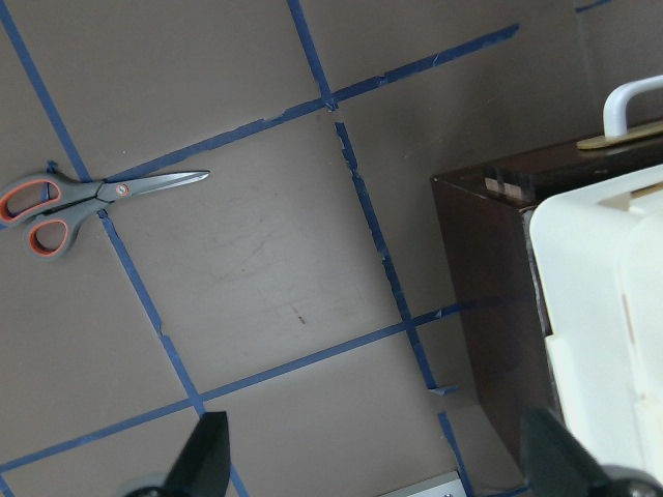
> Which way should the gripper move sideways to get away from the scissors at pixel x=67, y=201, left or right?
right
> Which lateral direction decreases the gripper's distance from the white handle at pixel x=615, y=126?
right
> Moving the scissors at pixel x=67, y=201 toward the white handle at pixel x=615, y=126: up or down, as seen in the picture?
up
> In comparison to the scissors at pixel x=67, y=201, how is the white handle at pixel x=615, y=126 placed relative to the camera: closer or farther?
closer
